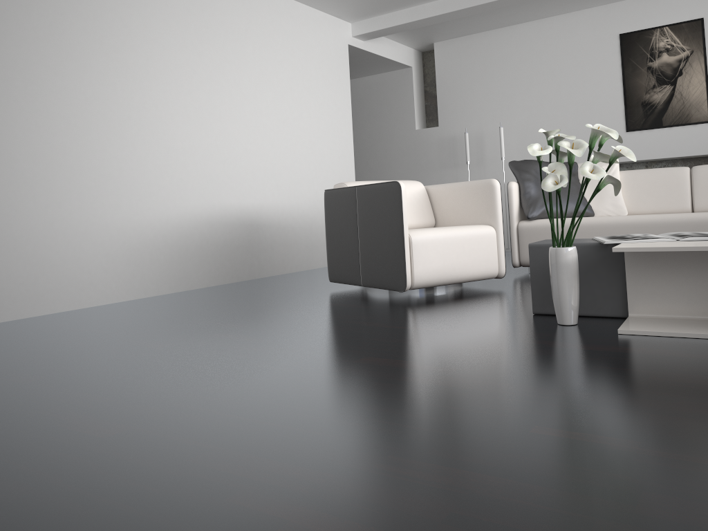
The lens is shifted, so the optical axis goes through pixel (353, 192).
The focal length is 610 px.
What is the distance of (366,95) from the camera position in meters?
7.91

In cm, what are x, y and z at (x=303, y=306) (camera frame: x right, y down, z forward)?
(-28, 62, 332)

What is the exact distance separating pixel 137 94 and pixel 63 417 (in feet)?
9.68

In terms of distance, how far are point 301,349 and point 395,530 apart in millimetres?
1338

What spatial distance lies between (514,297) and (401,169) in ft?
14.6

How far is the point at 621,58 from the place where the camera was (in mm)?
6178

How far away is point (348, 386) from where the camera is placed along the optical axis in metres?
1.73

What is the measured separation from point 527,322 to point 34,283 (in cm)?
273

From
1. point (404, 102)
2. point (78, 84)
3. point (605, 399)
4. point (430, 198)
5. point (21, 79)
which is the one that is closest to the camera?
point (605, 399)

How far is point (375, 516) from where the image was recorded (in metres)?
0.98

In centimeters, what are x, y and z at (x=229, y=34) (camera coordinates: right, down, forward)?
(-101, -127, 492)

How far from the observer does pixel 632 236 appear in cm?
257

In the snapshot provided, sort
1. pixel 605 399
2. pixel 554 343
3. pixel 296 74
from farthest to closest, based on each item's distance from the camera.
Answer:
pixel 296 74, pixel 554 343, pixel 605 399

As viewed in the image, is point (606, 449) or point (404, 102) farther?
point (404, 102)

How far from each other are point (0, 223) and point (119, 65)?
1297 mm

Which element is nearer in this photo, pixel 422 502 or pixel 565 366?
pixel 422 502

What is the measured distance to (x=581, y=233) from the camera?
403 centimetres

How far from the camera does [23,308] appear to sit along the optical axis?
11.3 feet

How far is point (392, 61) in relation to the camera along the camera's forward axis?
23.5 ft

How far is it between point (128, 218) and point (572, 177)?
10.3 feet

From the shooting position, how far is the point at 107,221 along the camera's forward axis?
12.8ft

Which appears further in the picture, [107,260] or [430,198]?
[430,198]

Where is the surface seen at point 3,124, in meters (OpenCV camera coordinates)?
(-1.96, -0.38, 3.41)
